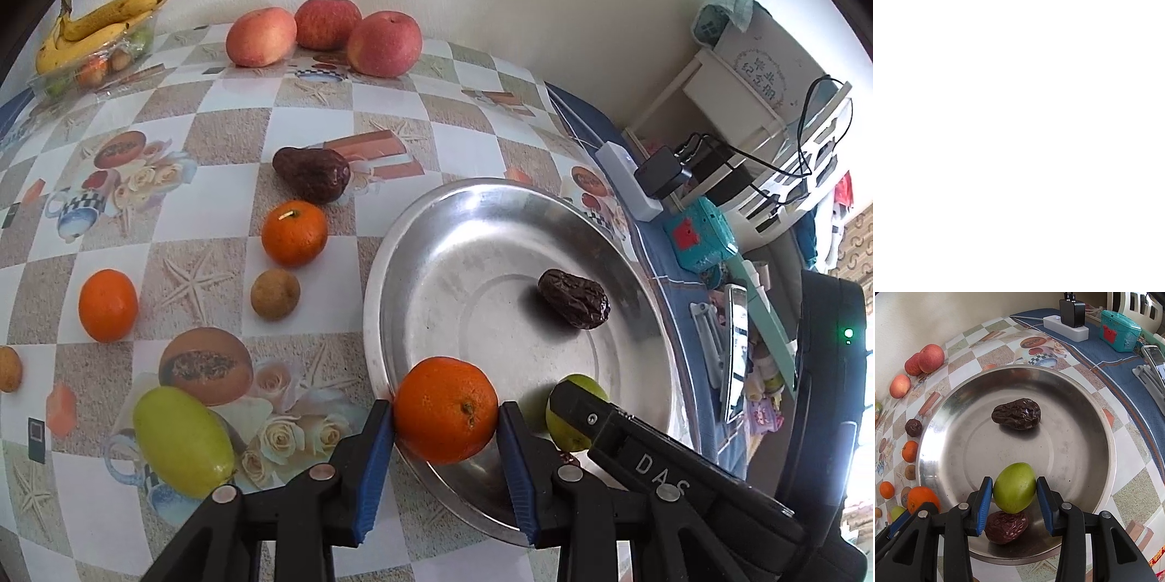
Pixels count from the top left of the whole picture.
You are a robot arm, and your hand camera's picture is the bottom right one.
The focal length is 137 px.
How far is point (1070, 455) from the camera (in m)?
0.141
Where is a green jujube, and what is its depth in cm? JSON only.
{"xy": [1015, 487], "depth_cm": 10.8}
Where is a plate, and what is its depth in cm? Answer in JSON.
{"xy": [1080, 403], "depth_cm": 13.3}
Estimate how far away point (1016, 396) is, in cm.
17.8
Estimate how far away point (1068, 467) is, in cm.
13.8
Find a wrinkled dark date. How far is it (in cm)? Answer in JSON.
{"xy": [1016, 413], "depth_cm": 13.9}
